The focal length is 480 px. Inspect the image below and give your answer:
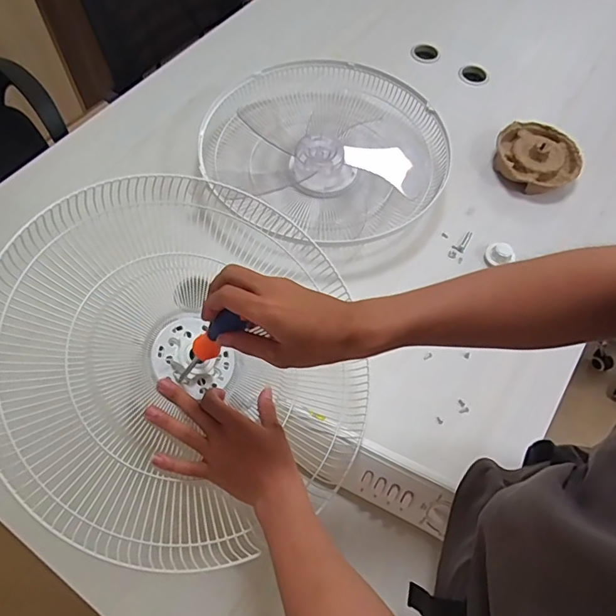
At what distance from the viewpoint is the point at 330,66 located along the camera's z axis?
0.956m

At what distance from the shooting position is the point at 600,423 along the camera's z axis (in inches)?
58.53

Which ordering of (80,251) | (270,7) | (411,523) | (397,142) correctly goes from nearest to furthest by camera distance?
(80,251) < (411,523) < (397,142) < (270,7)

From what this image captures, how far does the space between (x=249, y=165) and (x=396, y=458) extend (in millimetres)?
569

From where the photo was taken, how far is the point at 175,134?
0.974 m

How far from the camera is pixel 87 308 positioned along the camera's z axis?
54.1cm

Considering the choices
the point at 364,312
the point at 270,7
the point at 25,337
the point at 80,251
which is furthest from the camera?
the point at 270,7

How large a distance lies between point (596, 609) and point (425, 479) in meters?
0.352

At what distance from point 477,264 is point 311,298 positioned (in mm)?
504

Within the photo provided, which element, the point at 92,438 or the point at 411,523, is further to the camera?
the point at 411,523

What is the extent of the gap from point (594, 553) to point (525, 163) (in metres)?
0.794

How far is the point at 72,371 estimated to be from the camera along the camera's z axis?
1.676 feet

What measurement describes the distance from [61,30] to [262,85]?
1104 mm

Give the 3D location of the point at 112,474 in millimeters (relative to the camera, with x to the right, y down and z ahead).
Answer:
(-200, 170, 494)

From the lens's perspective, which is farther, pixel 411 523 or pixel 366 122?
pixel 366 122

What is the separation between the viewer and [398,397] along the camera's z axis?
2.352 ft

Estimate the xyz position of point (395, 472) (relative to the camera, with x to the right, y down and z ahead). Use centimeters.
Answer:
(11.0, 20.6, 60.4)

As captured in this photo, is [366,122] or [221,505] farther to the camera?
[366,122]

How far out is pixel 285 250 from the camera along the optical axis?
0.769m

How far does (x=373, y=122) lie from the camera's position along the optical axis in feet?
3.160

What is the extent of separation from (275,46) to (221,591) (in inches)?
49.38

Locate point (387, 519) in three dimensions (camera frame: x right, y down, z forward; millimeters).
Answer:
(104, 276, 630)

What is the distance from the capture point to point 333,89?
983 mm
